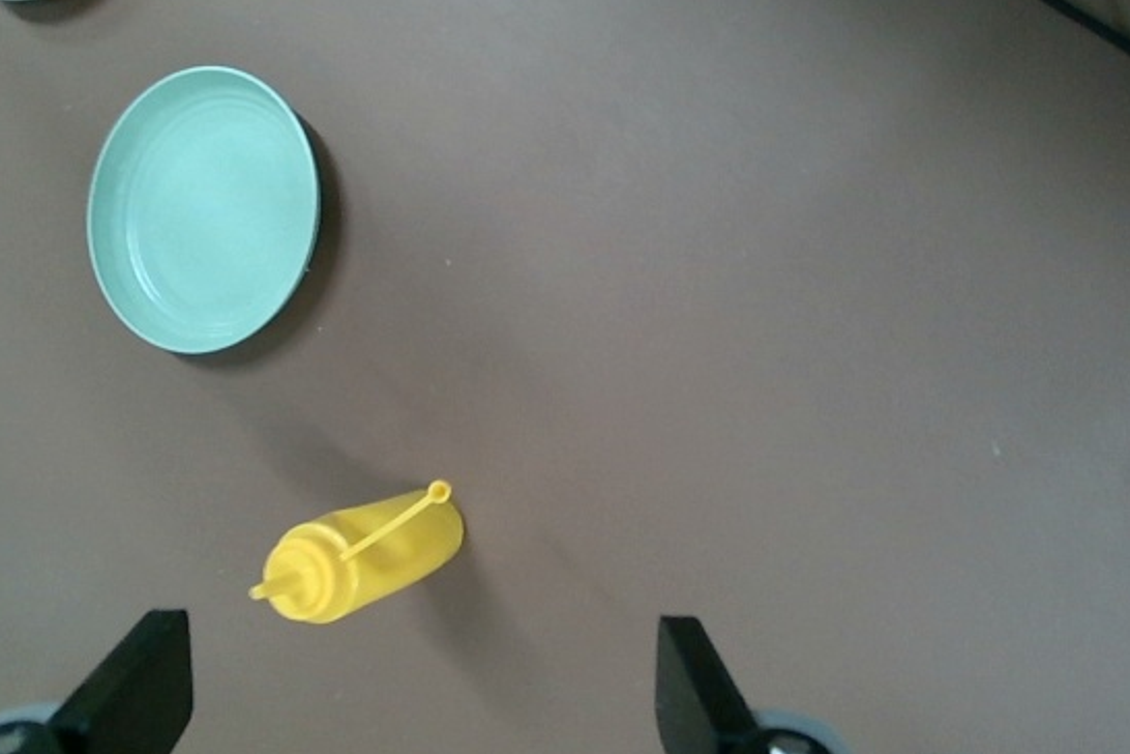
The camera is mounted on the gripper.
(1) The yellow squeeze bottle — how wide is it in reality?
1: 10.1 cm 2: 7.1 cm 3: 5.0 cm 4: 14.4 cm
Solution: 3
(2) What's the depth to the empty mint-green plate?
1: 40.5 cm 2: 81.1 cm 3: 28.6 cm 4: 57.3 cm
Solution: 4
